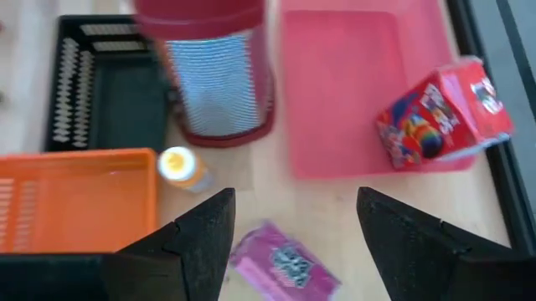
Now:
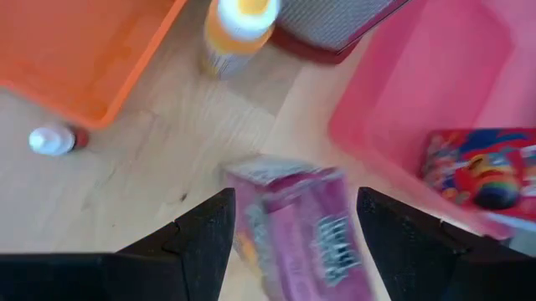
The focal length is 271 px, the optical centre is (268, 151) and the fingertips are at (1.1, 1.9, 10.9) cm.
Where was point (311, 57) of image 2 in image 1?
[249, 139]
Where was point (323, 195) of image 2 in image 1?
[267, 236]
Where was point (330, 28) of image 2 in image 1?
[241, 119]
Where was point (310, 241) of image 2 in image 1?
[269, 269]
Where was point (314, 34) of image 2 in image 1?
[237, 129]
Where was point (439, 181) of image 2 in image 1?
[400, 154]
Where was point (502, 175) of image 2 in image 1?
[424, 127]
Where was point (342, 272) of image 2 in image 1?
[305, 276]
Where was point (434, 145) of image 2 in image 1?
[381, 129]
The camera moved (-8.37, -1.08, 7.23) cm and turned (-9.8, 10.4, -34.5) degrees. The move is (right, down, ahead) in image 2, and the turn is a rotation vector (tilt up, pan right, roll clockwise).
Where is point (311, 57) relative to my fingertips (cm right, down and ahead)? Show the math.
In image 1: (249, 139)
Lens distortion: small
Corrected for the turn = (249, 139) rotated by (9.8, -10.4, 34.5) degrees = (225, 69)
Disparity in x = 225 − 311 = -86 px
Pixels from centre = 225 − 268 = -43 px
Depth = (focal length × move right − pixels from centre × move ahead) ÷ disparity = (271 × (-8.37) − (-43) × 7.23) ÷ (-86) = (-2268.27 − (-310.89)) ÷ (-86) = -1957.38 ÷ (-86) = 22.8 cm
Right of the camera = (x − centre x) × depth ÷ focal length = (311 − 268) × 22.8 ÷ 271 = 3.6 cm
Down from the camera = (y − centre y) × depth ÷ focal length = (57 − 151) × 22.8 ÷ 271 = -7.9 cm
Offset = (right, down, depth) − fingertips = (3.6, -7.9, 22.8) − (1.1, 1.9, 10.9) = (2.5, -9.8, 11.9) cm
Would closing now pinch that exact spot? no
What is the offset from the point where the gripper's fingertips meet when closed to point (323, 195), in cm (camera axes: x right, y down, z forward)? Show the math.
In image 1: (267, 236)
Lens distortion: small
Corrected for the turn = (267, 236) rotated by (9.8, -10.4, 34.5) degrees = (186, 162)
Disparity in x = 186 − 323 = -137 px
Pixels from centre = 186 − 268 = -82 px
Depth = (focal length × move right − pixels from centre × move ahead) ÷ disparity = (271 × (-8.37) − (-82) × 7.23) ÷ (-137) = (-2268.27 − (-592.86)) ÷ (-137) = -1675.41 ÷ (-137) = 12.2 cm
Right of the camera = (x − centre x) × depth ÷ focal length = (323 − 268) × 12.2 ÷ 271 = 2.5 cm
Down from the camera = (y − centre y) × depth ÷ focal length = (195 − 151) × 12.2 ÷ 271 = 2.0 cm
Offset = (right, down, depth) − fingertips = (2.5, 2.0, 12.2) − (1.1, 1.9, 10.9) = (1.4, 0.1, 1.3) cm
Would closing now pinch that exact spot? maybe
